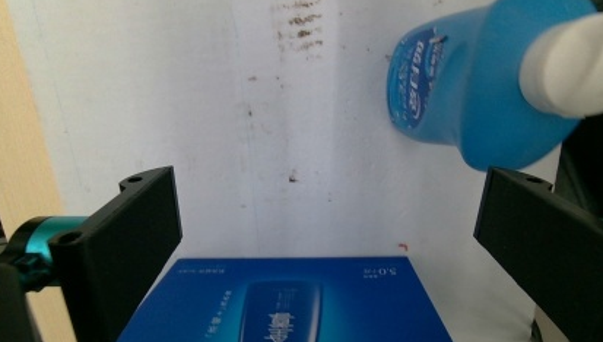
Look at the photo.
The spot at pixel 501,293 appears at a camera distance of 341 mm.
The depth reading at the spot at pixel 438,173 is 309 mm.
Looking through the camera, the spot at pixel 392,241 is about 329 mm away.
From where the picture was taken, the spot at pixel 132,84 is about 295 mm away.
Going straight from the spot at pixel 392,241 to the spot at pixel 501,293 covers 136 mm.
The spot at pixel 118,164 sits 315 mm from the camera.
